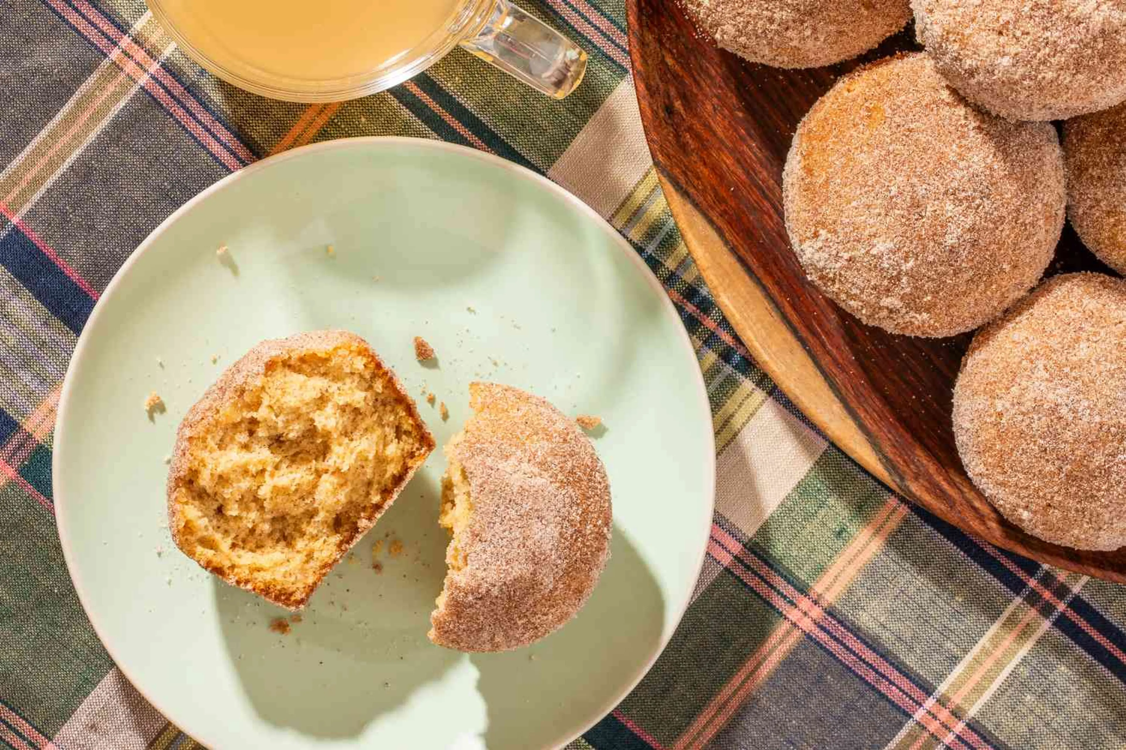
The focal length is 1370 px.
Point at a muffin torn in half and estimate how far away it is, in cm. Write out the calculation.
Location: (292, 461)
Endpoints: (206, 567), (377, 358)
Size in pixels = sqrt((377 - 206)^2 + (567 - 358)^2) = 270 px
Real size ≈ 7.3 cm
Distance = focal length * real size / size in pixels = 1370 * 7.3 / 270 = 37.0 cm
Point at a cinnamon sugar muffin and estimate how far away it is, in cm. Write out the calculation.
Location: (920, 200)
Endpoints: (798, 131), (1041, 272)
Size in pixels = sqrt((1041 - 798)^2 + (272 - 131)^2) = 281 px
Real size ≈ 7.1 cm
Distance = focal length * real size / size in pixels = 1370 * 7.1 / 281 = 34.6 cm
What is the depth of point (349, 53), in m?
0.377
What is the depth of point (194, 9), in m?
0.375
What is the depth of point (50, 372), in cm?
40.1
